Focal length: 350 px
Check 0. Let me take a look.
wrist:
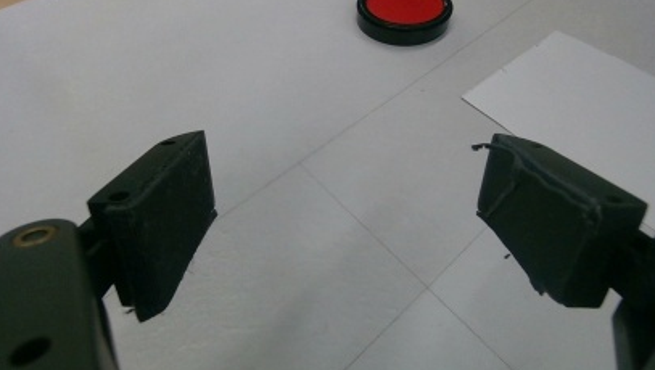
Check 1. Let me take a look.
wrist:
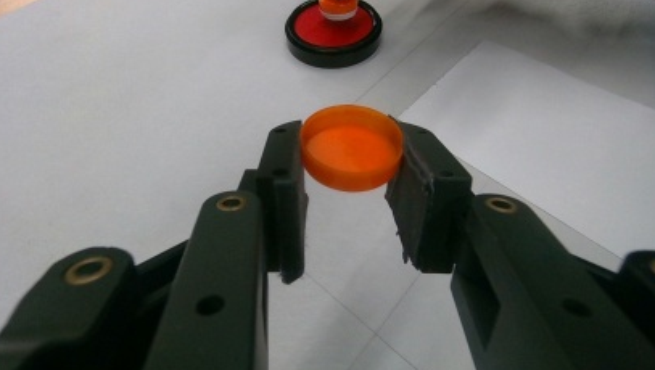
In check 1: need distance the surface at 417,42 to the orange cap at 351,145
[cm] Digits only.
18.2
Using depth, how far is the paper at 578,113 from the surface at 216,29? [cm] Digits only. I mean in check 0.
25.2
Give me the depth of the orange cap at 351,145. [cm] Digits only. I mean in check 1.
10.6
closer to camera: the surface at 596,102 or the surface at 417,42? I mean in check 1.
surface at 596,102
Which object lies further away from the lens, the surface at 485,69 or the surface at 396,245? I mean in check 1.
surface at 485,69
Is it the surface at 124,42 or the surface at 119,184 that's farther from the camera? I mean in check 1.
surface at 124,42
